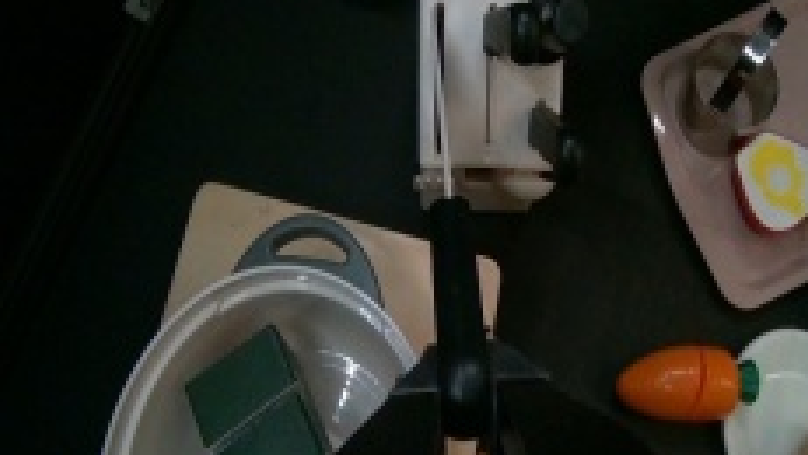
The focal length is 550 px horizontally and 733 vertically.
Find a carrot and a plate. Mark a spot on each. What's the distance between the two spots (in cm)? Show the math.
Carrot: pixel (687, 383), depth ≈ 31.4 cm
Plate: pixel (806, 383), depth ≈ 33.9 cm
Gap across the image ≈ 8.6 cm
Depth gap = 33.9 − 31.4 = 2.5 cm
Distance = √(gap across the image² + depth gap²) = √(8.6² + 2.5²) = 9.0 cm
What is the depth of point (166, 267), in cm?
35.8
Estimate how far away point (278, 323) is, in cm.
21.2
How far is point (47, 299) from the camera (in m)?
0.354
